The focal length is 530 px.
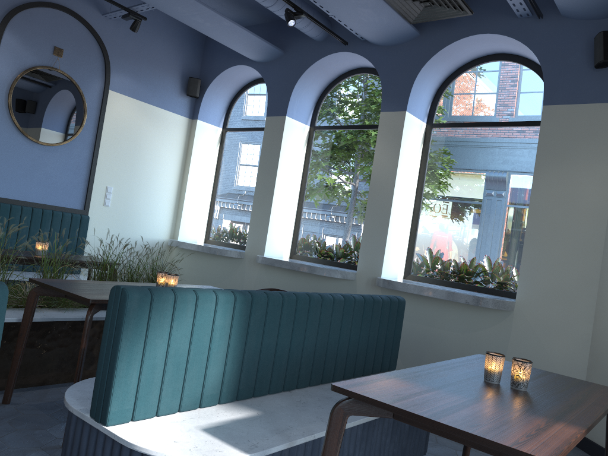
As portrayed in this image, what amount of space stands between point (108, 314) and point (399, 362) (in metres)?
3.59

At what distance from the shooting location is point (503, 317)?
4.47 meters

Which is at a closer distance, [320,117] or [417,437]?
[417,437]

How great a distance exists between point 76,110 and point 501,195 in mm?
4721

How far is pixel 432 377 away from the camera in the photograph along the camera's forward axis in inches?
83.4

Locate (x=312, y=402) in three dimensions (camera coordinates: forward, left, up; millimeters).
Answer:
(2568, -42, -850)

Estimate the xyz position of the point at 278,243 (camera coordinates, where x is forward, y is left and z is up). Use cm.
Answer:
(640, 31, -18)

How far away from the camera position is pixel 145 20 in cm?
602

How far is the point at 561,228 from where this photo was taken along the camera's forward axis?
427cm

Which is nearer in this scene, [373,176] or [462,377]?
[462,377]

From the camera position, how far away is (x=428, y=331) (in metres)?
4.86

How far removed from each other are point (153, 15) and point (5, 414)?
208 inches

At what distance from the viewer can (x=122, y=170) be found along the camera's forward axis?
21.5ft

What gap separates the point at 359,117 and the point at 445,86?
1.08m

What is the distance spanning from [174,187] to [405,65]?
3.54 metres

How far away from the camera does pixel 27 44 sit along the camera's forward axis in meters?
5.55

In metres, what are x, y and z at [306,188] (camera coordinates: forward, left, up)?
(6.59, -0.03, 0.49)

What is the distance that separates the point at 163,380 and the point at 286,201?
4478 millimetres

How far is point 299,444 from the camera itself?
2.12 m

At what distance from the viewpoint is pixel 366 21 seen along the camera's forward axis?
4.98m

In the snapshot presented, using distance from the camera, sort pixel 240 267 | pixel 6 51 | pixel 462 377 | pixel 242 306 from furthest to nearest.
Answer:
pixel 240 267
pixel 6 51
pixel 242 306
pixel 462 377

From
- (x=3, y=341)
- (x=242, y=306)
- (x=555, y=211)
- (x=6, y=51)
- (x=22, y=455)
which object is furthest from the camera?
(x=6, y=51)
